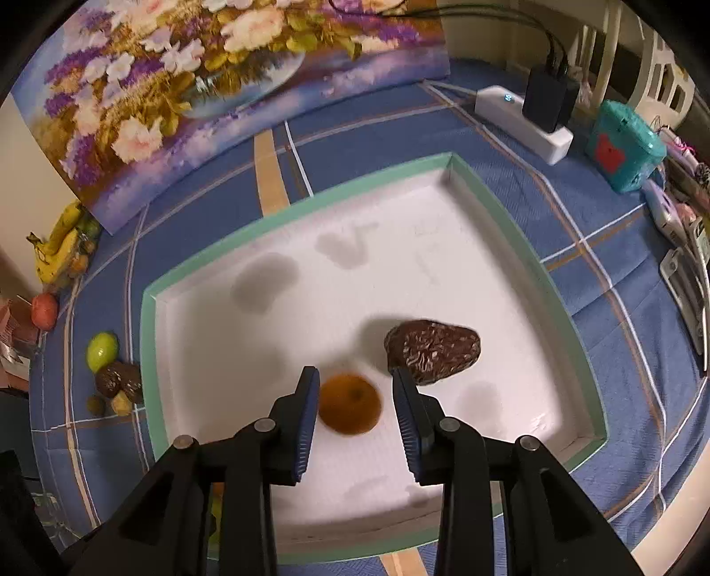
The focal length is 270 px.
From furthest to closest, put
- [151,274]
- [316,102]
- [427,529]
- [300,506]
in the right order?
[316,102] → [151,274] → [300,506] → [427,529]

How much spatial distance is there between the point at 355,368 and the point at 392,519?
10.4 centimetres

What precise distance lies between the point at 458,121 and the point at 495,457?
12.22 inches

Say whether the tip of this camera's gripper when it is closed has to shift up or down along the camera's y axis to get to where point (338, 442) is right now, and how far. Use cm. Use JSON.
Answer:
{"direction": "down", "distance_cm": 4.9}

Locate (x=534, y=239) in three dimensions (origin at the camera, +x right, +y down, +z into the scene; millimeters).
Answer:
(140, -50, 174)

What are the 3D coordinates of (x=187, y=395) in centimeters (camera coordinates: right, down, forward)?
(-13.6, 7.5, 18.2)

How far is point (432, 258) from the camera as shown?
18.2 centimetres

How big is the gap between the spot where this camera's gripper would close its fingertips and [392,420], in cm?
4.5

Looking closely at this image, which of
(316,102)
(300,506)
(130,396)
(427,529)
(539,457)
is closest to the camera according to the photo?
(539,457)

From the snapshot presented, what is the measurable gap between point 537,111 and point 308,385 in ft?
0.989

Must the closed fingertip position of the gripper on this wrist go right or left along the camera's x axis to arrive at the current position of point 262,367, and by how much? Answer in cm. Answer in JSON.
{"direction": "left", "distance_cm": 6.5}

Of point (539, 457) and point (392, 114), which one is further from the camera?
point (392, 114)

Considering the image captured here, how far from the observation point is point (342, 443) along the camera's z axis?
0.152 m

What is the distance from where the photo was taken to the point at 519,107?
0.637ft

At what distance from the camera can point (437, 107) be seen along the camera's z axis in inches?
9.83

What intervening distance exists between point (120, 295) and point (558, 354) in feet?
1.423

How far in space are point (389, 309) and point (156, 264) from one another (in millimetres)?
255

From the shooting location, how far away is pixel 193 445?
0.209ft

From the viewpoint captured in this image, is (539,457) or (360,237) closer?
(539,457)

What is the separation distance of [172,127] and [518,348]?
43.3cm

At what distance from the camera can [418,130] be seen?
0.774 feet

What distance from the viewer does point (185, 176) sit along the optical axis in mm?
297

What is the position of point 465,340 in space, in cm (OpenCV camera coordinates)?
(6.0, 2.0, 13.8)

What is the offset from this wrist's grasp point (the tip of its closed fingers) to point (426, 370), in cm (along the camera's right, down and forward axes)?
(3.5, -0.3, 0.2)

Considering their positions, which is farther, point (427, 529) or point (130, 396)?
point (130, 396)

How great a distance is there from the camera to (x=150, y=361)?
0.581ft

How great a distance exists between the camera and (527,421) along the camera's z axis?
133 millimetres
